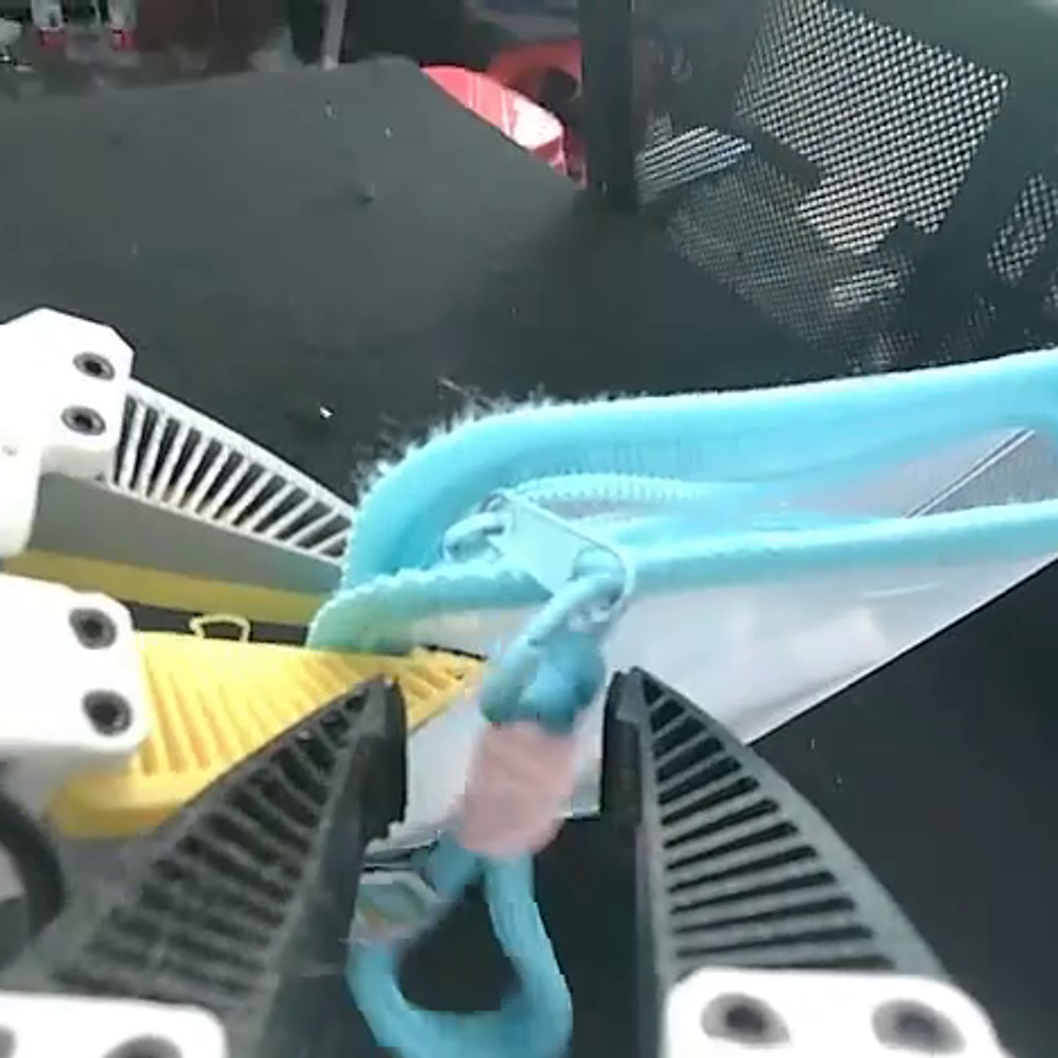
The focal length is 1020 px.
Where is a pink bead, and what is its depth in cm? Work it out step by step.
Location: (524, 765)
Opposite edges: (469, 778), (567, 805)
Span in pixels = sqrt((567 - 469)^2 + (805 - 778)^2) = 102 px
Actual span: about 1.6 cm
Depth = focal length * actual span / span in pixels = 1020 * 1.6 / 102 = 16.0 cm
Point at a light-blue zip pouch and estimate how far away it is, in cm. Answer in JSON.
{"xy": [779, 540], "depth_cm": 14.3}
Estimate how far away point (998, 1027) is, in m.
0.29
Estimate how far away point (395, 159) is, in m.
0.59
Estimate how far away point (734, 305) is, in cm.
54.0
